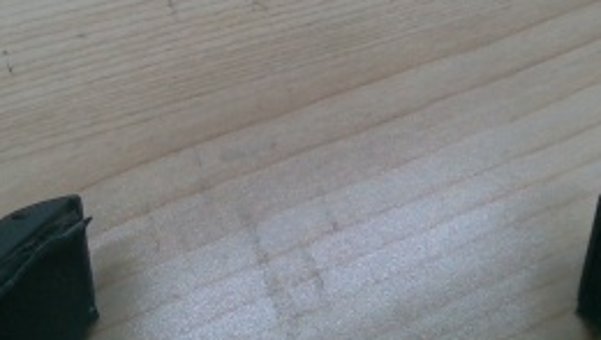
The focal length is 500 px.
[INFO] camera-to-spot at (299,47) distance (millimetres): 127
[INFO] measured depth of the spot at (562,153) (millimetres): 116
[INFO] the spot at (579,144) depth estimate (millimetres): 117
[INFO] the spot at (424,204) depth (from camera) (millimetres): 109
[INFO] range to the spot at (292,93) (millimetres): 121
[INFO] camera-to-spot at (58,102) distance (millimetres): 117
